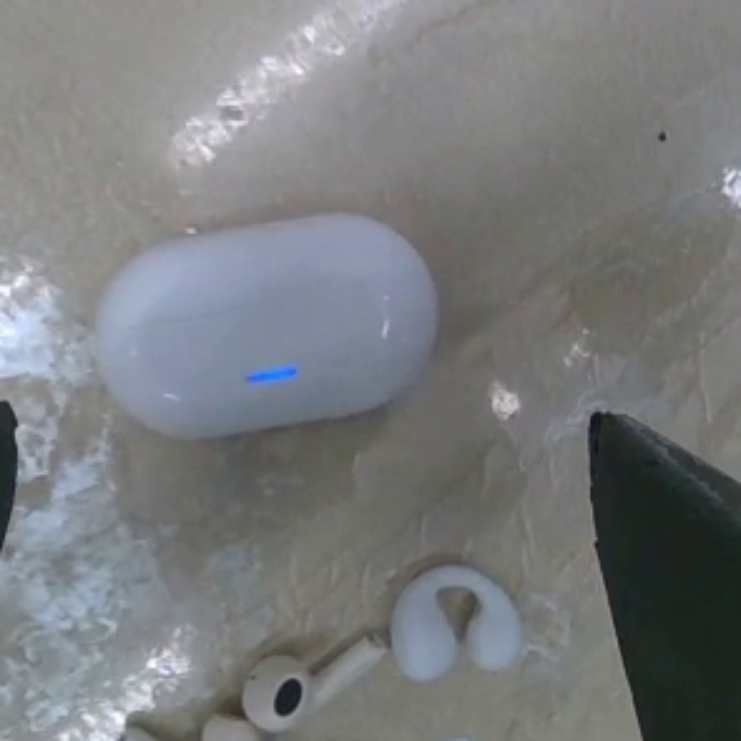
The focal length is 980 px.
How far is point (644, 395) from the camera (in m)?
0.21
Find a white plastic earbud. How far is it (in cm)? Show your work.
Position in the image: (423, 634)
Opposite edges: (392, 631), (516, 611)
Apparent size = sqrt((516 - 392)^2 + (631 - 611)^2) = 126 px
True size ≈ 2.7 cm
Depth = focal length * true size / apparent size = 980 * 2.7 / 126 = 21.0 cm
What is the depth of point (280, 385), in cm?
18.6
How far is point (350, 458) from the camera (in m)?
0.21
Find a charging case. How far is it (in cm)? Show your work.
Position in the image: (300, 320)
Opposite edges: (96, 353), (436, 300)
Apparent size = sqrt((436 - 96)^2 + (353 - 300)^2) = 344 px
True size ≈ 6.8 cm
Depth = focal length * true size / apparent size = 980 * 6.8 / 344 = 19.4 cm
